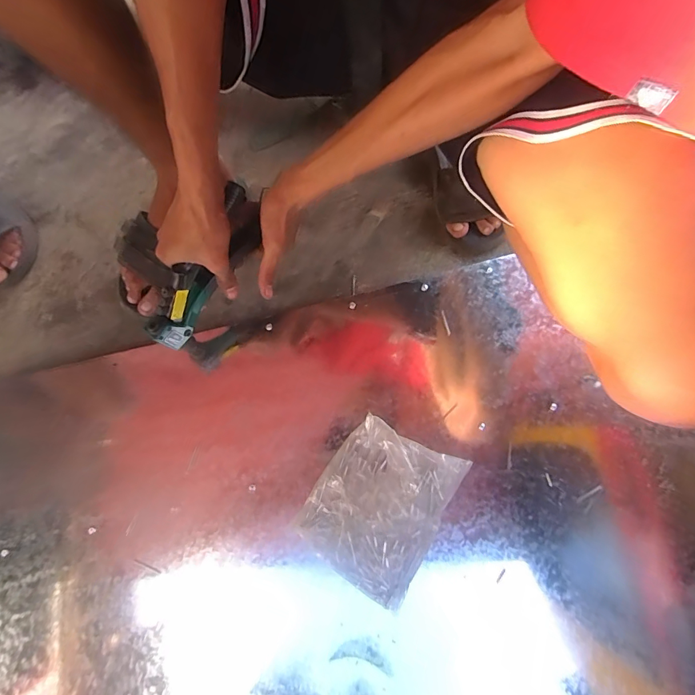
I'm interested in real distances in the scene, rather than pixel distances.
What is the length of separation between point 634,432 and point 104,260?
780mm

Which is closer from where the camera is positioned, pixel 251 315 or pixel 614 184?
pixel 614 184

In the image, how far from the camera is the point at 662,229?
0.253 m

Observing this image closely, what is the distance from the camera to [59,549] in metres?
0.476

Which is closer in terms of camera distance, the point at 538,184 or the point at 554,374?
the point at 538,184

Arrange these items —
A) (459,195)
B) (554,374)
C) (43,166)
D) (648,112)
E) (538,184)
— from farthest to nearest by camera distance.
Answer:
(43,166), (459,195), (554,374), (538,184), (648,112)

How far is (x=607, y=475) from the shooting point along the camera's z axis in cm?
49.5

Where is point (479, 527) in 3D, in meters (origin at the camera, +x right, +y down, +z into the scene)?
(0.157, 0.215, 0.480)

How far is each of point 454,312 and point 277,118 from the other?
44.3 cm

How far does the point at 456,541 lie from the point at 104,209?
2.309 ft

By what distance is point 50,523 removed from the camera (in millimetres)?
485

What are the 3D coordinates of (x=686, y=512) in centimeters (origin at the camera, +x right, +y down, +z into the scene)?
(40.0, 19.5, 47.5)

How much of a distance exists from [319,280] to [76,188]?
0.423 meters

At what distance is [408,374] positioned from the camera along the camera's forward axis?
3.072 ft

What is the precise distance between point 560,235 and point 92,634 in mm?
625

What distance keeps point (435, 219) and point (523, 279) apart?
0.163 m

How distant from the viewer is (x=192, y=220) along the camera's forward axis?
40.1cm

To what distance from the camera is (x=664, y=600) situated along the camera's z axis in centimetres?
45.8

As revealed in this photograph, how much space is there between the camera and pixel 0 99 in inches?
26.30

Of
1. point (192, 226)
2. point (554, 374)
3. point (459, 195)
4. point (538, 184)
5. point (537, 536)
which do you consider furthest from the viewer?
point (459, 195)

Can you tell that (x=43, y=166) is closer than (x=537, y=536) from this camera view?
No

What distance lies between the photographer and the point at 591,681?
0.429m

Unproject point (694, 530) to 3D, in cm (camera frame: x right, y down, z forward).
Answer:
(40.3, 21.3, 46.7)
